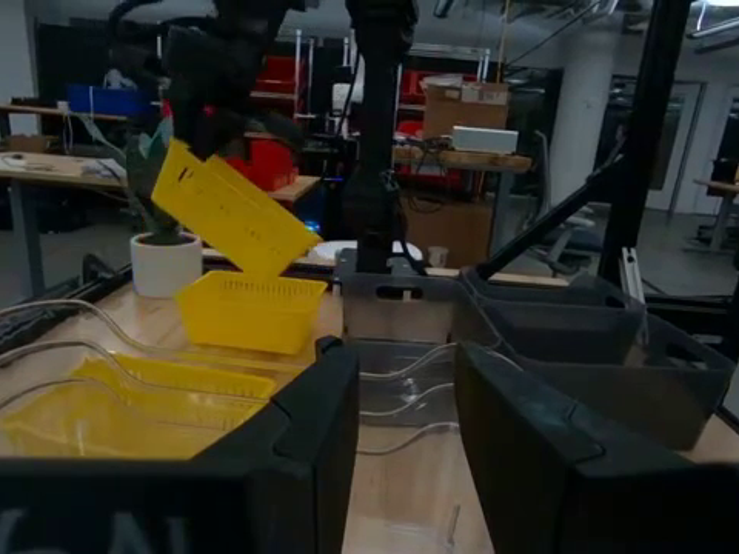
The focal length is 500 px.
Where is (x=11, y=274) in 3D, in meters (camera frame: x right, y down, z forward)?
(-2.199, -0.013, 3.036)

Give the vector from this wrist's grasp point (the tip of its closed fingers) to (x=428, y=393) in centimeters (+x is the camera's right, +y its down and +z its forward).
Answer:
(4.8, 9.4, 37.9)

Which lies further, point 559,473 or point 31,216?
point 31,216

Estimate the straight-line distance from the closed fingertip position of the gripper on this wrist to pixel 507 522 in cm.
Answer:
3.9

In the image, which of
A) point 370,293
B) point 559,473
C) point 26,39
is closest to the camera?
point 559,473

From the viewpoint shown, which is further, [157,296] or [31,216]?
[31,216]

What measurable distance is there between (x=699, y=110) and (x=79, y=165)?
16.554 feet

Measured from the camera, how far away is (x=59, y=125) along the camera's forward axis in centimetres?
397.9

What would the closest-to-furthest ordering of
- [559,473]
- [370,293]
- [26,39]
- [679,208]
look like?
1. [559,473]
2. [370,293]
3. [26,39]
4. [679,208]

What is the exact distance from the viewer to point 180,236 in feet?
2.361

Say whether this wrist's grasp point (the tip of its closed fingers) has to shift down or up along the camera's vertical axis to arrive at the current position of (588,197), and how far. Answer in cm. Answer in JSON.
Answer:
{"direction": "up", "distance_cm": 14.3}

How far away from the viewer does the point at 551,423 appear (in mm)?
68

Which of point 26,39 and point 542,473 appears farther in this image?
point 26,39

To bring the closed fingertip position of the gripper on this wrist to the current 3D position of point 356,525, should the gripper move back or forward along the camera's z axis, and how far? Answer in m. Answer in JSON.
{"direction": "forward", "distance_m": 0.228}

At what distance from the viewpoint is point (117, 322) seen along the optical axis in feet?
1.972

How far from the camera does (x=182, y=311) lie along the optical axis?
55.0 cm

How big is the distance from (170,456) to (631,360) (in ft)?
1.590

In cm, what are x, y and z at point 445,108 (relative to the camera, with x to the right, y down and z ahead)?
(40.4, -89.4, 265.2)

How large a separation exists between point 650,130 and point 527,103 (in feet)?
13.304

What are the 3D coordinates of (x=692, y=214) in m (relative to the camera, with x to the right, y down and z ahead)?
(3.105, -0.599, 4.761)

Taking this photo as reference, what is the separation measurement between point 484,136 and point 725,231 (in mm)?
3145

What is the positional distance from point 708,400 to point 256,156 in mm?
2255

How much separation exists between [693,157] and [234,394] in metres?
5.367

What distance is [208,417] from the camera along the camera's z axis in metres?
0.430

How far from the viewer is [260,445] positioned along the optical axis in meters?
0.062

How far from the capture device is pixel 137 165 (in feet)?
2.128

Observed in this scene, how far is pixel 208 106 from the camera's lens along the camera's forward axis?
0.451 metres
